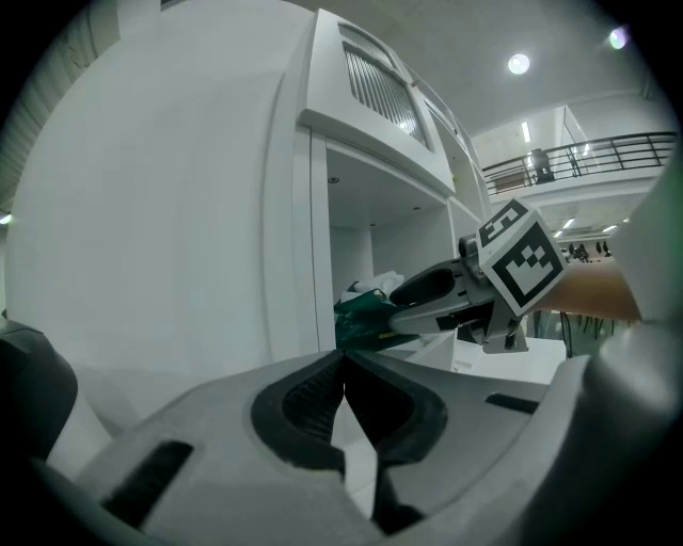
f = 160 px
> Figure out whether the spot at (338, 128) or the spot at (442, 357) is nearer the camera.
The spot at (338, 128).
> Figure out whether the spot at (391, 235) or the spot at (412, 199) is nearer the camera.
The spot at (412, 199).
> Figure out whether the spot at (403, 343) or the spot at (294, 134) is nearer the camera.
The spot at (294, 134).
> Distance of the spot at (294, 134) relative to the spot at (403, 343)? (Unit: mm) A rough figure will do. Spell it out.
Two hundred eighty-two millimetres.
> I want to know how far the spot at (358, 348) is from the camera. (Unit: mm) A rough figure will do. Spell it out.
One hundred eighty-six millimetres.
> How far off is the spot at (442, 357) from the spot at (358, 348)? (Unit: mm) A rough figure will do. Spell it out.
Two hundred eighteen millimetres.
